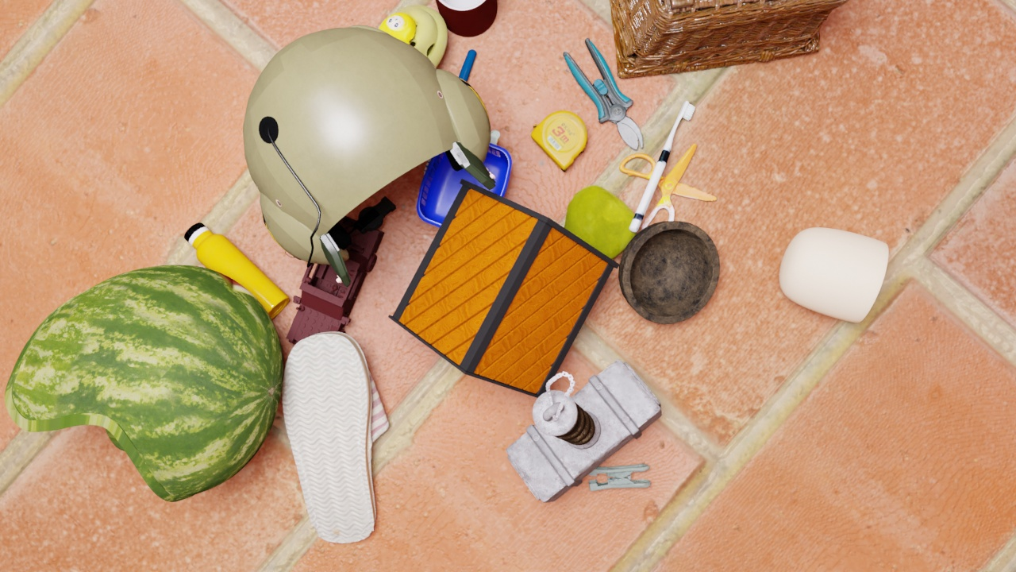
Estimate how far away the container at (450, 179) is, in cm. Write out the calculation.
Opposite edges: (416, 204), (511, 159)
True size parallel to the image plane ≈ 12.8 cm
Size in pixels = sqrt((511 - 416)^2 + (204 - 159)^2) = 105 px
Focal length ≈ 730 px
Depth = focal length * true size / size in pixels = 730 * 12.8 / 105 = 89.0 cm
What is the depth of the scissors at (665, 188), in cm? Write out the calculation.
Opposite edges: (622, 172), (696, 144)
True size parallel to the image plane ≈ 9.7 cm
Size in pixels = sqrt((696 - 622)^2 + (172 - 144)^2) = 79 px
Depth = focal length * true size / size in pixels = 730 * 9.7 / 79 = 89.6 cm
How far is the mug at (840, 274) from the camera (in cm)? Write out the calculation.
Opposite edges: (782, 257), (881, 287)
True size parallel to the image plane ≈ 12.1 cm
Size in pixels = sqrt((881 - 782)^2 + (287 - 257)^2) = 103 px
Depth = focal length * true size / size in pixels = 730 * 12.1 / 103 = 85.8 cm
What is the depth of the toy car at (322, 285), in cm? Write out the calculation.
Opposite edges: (352, 228), (304, 338)
True size parallel to the image plane ≈ 14.4 cm
Size in pixels = sqrt((352 - 304)^2 + (338 - 228)^2) = 120 px
Depth = focal length * true size / size in pixels = 730 * 14.4 / 120 = 87.6 cm
